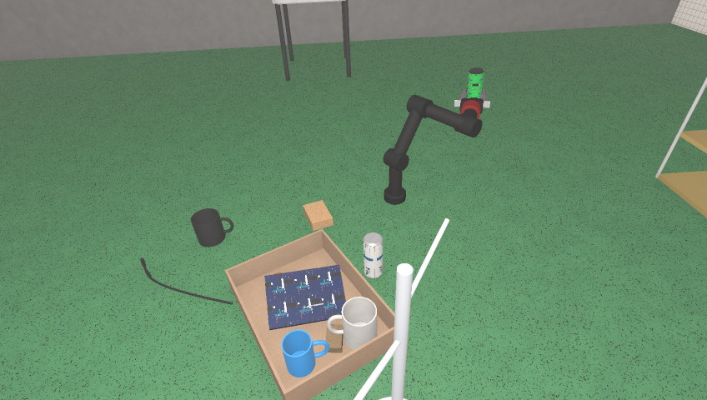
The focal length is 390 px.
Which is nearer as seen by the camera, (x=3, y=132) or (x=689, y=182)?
(x=689, y=182)

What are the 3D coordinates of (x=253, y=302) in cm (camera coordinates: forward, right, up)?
(105.0, -27.2, -27.9)

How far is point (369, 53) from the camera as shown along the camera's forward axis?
2.780 m

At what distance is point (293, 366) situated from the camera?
33.51 inches

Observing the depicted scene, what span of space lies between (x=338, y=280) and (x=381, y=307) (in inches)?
5.28

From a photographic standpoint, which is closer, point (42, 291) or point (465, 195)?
point (42, 291)

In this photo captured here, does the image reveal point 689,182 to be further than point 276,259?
Yes

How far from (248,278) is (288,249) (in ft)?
0.459

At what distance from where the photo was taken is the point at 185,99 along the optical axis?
222.7cm

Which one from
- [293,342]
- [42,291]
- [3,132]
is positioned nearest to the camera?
[293,342]

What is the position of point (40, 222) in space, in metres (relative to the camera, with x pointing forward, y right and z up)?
(1.373, -1.108, -0.078)

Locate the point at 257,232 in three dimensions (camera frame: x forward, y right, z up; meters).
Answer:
(1.282, -0.318, -0.109)

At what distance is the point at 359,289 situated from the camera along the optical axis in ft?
3.458

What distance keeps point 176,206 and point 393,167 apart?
2.624ft

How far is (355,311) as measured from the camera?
3.119 feet

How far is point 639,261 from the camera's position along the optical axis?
1120 millimetres

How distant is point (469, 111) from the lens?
49.39 inches

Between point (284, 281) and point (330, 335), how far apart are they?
181 millimetres

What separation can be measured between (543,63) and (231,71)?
2.029 meters

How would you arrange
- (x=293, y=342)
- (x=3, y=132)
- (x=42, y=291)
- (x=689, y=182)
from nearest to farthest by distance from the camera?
(x=293, y=342) → (x=42, y=291) → (x=689, y=182) → (x=3, y=132)

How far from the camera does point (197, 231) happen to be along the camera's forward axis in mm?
1202

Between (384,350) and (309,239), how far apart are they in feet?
1.301

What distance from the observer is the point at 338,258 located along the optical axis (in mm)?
1115
